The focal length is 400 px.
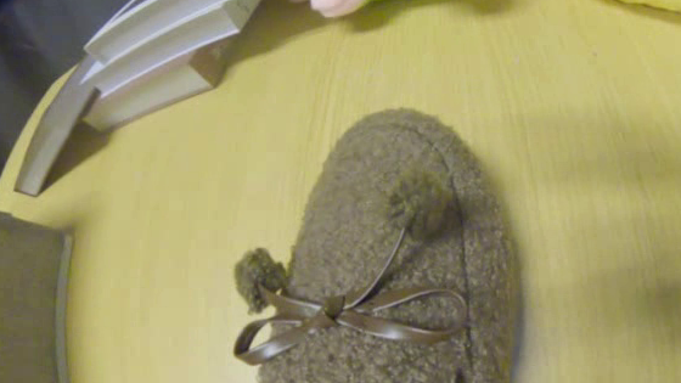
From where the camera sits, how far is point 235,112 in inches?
11.81

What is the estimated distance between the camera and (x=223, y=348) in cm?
19.8

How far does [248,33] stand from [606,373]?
1.414ft

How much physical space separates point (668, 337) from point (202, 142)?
0.328m

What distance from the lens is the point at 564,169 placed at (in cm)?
18.7

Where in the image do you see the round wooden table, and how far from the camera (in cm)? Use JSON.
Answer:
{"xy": [675, 206], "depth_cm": 15.6}

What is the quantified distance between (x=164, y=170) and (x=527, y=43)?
28.1 cm

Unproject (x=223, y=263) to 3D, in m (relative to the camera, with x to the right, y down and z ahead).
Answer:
(-0.070, 0.042, 0.226)

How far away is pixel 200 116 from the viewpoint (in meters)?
0.317

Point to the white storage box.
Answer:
(189, 23)

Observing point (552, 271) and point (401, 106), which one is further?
point (401, 106)

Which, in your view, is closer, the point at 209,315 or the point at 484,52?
the point at 209,315

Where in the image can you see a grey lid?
[0,351]

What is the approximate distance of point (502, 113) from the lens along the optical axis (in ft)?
0.717

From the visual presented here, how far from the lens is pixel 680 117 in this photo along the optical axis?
0.601ft

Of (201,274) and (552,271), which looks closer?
(552,271)

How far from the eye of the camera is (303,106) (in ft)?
0.902

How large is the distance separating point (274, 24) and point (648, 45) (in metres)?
0.326

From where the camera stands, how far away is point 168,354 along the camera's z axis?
20.9 centimetres

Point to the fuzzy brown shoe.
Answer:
[389, 291]

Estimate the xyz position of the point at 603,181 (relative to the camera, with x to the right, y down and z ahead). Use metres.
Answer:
(0.134, -0.013, 0.177)
